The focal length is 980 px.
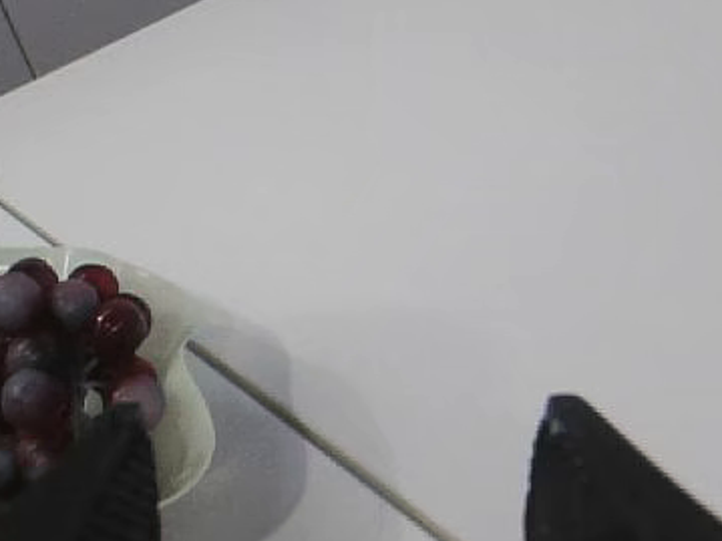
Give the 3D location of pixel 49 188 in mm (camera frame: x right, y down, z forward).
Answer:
(-182, -48, 574)

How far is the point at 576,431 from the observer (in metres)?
0.108

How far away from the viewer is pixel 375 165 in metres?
0.516

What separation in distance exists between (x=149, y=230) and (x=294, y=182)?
0.261 feet

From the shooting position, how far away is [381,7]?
691 mm

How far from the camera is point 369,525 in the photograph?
13.09 inches

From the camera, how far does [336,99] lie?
1.932 feet

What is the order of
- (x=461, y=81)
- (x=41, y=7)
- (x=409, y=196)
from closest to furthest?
(x=409, y=196) → (x=461, y=81) → (x=41, y=7)

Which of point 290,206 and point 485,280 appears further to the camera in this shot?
point 290,206

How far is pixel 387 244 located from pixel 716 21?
0.839 ft

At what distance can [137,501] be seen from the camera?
109mm

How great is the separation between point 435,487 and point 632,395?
0.078 meters

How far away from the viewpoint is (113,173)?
571 mm

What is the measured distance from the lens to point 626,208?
440 millimetres

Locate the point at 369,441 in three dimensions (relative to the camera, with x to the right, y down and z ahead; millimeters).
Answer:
(3, 62, 361)

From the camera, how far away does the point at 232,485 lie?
1.180 ft

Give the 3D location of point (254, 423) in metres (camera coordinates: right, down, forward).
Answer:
(-0.041, 0.059, 0.382)

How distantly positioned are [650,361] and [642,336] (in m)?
0.013

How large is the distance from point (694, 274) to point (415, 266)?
11.7 centimetres

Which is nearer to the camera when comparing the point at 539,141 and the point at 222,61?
the point at 539,141

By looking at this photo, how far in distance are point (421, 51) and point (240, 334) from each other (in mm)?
269

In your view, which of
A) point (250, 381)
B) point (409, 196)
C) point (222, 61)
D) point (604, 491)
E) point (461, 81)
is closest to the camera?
point (604, 491)

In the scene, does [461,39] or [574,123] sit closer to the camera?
[574,123]
